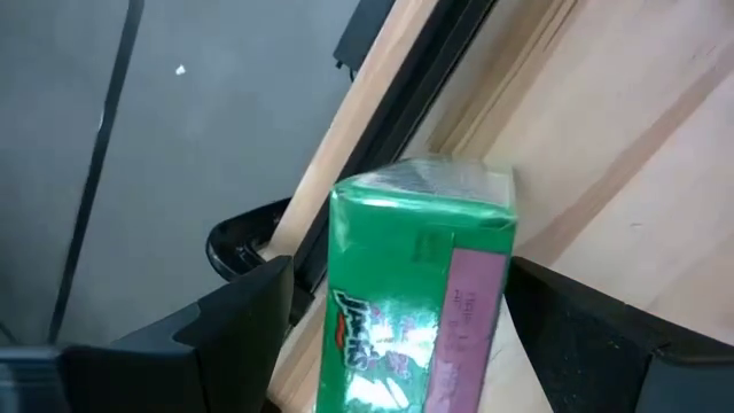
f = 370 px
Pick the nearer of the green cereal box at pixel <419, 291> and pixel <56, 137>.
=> the green cereal box at pixel <419, 291>
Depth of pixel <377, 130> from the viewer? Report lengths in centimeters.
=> 18.9 centimetres
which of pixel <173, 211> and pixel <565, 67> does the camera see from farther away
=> pixel <173, 211>
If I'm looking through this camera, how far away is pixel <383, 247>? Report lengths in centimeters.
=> 8.4 centimetres
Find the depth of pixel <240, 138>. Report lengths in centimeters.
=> 128.7 centimetres
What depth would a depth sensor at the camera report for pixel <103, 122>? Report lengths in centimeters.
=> 155.3 centimetres
